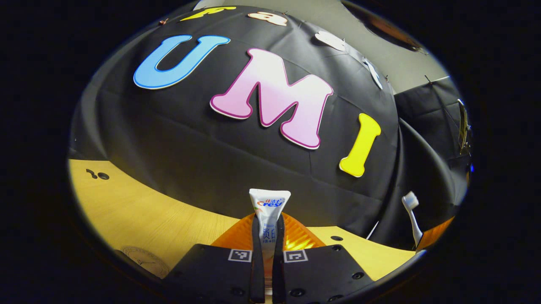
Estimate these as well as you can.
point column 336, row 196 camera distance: 48.6 cm
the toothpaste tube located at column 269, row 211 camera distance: 11.9 cm
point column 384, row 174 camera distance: 55.7 cm
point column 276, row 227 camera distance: 10.4 cm
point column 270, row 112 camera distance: 36.2 cm
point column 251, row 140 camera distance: 36.2 cm
